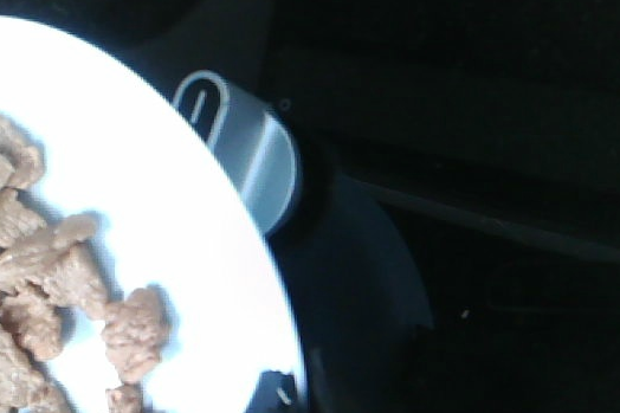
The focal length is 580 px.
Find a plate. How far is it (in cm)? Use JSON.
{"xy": [124, 160], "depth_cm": 13.2}
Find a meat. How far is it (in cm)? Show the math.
Pixel: (135, 333)
Edges: (120, 301), (153, 367)
Apparent size = sqrt((153 - 120)^2 + (367 - 301)^2) = 74 px
Physical size ≈ 1.8 cm
Depth = focal length * physical size / apparent size = 580 * 1.8 / 74 = 14.1 cm
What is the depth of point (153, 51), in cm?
20.1
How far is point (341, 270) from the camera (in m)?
0.168
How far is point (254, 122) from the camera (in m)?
0.154
